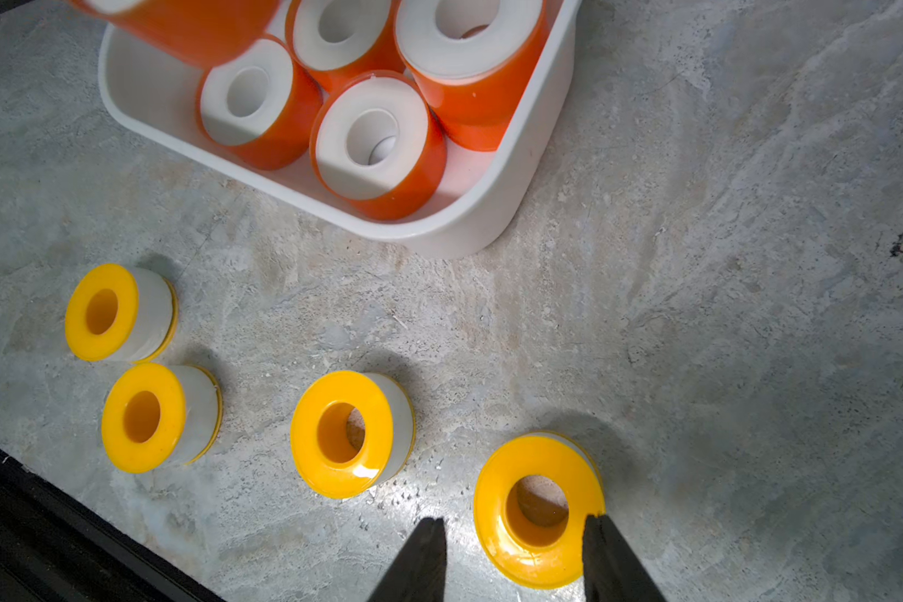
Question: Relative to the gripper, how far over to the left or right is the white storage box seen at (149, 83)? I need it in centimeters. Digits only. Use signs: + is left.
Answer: +20.8

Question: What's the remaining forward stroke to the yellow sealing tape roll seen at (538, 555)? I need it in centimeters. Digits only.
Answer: 3.6

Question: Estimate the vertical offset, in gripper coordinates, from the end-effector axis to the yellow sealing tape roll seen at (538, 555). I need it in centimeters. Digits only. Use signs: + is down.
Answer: +6.1

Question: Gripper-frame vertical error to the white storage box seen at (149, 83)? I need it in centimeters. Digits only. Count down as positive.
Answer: -10.9

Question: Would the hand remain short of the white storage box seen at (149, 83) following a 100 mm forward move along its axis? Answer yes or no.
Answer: yes

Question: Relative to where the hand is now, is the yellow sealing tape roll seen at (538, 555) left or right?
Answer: right

